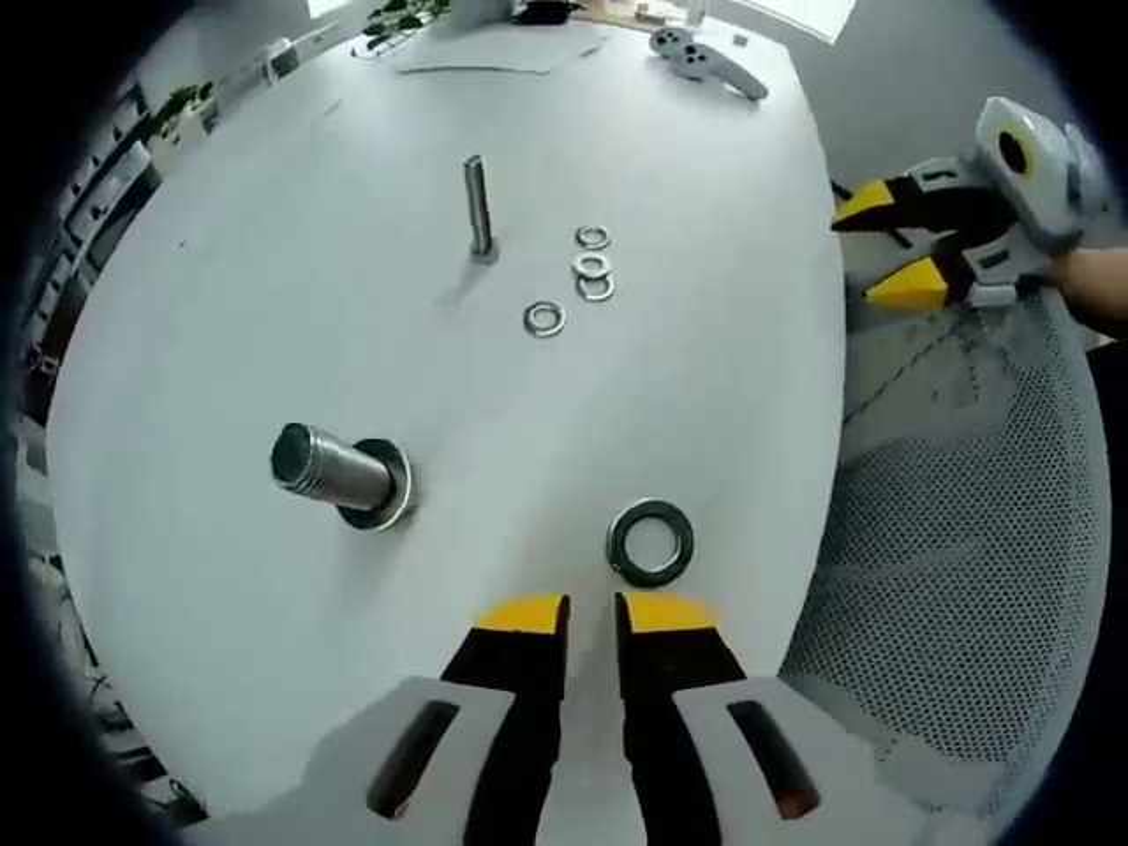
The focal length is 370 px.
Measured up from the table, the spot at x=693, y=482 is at 0 millimetres.
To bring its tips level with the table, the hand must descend 16 millimetres.
